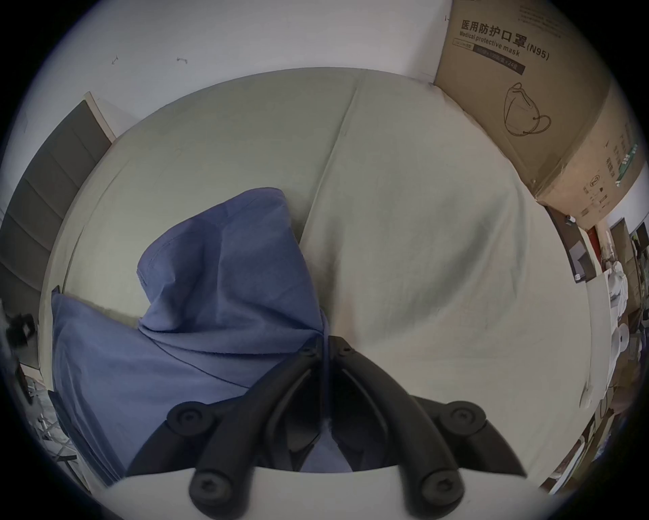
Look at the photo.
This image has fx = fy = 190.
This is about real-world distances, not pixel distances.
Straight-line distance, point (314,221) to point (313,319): 81 millimetres.
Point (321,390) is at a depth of 82 millimetres.
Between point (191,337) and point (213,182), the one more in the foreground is point (191,337).
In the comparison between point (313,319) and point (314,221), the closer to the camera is point (313,319).
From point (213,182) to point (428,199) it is 233 millimetres.
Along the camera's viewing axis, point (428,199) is 170 millimetres out.
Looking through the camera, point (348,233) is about 153 millimetres away.
